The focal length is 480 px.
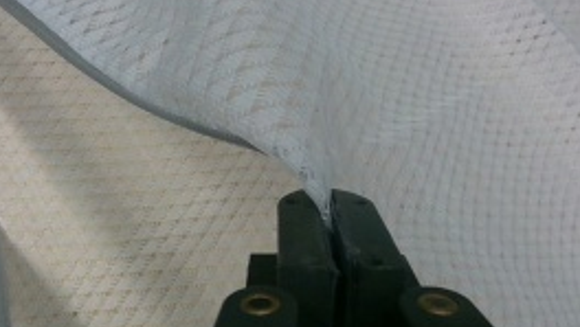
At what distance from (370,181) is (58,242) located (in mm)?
124

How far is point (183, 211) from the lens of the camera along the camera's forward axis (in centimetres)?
18.4

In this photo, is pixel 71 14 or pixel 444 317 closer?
pixel 444 317

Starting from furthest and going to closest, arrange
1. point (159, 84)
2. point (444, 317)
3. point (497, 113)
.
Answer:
1. point (497, 113)
2. point (159, 84)
3. point (444, 317)

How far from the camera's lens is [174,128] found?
0.638 feet

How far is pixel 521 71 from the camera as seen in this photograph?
22.4cm

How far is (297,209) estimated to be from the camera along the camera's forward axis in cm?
10.6

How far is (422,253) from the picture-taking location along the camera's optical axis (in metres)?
0.19

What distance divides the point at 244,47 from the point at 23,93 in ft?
0.32

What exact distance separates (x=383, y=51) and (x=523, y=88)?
0.07 meters

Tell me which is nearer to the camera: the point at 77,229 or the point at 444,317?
the point at 444,317

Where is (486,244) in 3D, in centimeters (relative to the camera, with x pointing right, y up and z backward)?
(8.2, -3.4, -19.7)

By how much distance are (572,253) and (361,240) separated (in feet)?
0.52

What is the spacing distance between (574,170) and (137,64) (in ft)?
0.62

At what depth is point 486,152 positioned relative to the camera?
0.21 m

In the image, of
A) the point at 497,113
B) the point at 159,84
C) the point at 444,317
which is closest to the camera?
the point at 444,317

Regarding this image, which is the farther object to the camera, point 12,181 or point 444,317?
point 12,181

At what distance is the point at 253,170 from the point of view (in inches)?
7.56

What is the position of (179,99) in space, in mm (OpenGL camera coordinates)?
(-39, 22, -168)

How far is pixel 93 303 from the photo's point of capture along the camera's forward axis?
168 mm

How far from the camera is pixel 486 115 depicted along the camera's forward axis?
0.22 meters

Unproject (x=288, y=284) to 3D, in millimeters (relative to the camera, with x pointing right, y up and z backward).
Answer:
(0, -20, -78)

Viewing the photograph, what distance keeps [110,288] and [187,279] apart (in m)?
0.03
